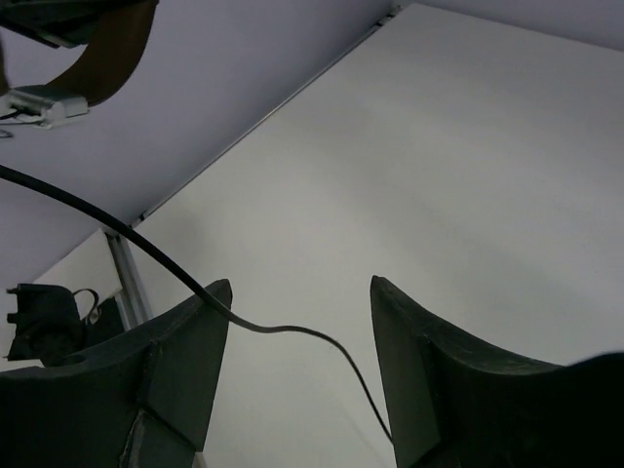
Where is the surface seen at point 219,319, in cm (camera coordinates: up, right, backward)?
(-2.7, -3.1, -12.8)

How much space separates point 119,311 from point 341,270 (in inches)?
13.49

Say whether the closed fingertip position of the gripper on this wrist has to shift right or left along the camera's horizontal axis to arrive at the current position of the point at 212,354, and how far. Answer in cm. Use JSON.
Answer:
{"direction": "left", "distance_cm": 2.6}

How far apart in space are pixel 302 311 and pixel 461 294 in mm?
178

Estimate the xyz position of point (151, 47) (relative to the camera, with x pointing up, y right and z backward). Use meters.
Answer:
(0.299, -0.256, -0.602)

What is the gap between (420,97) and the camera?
572 millimetres

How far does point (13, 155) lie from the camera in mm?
591

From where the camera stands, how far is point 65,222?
0.69m

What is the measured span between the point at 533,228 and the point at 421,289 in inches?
5.17

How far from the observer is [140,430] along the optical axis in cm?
7.2

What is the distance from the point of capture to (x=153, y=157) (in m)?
0.70

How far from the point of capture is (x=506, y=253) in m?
0.40

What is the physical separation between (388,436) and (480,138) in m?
0.36

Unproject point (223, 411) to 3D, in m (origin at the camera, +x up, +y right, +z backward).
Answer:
(-0.194, -0.100, -0.425)

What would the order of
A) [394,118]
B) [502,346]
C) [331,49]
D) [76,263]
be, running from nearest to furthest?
[502,346], [394,118], [76,263], [331,49]

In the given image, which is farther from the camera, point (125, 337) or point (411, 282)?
point (411, 282)

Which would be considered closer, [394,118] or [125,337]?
[125,337]

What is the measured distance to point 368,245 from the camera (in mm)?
468

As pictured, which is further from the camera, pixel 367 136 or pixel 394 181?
pixel 367 136

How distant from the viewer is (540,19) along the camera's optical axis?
0.54 meters

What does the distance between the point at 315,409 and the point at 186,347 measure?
326 mm

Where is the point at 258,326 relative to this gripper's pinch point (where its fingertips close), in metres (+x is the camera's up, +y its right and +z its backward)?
(-0.088, -0.061, -0.316)

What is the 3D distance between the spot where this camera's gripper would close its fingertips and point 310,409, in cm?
28.6

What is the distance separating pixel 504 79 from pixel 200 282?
0.51 meters

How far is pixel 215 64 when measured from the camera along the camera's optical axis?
0.67 metres

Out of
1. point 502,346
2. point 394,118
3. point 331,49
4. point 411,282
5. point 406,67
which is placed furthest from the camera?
point 331,49

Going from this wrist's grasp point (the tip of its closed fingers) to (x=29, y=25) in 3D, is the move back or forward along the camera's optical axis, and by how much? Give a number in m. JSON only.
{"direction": "forward", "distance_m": 0.096}
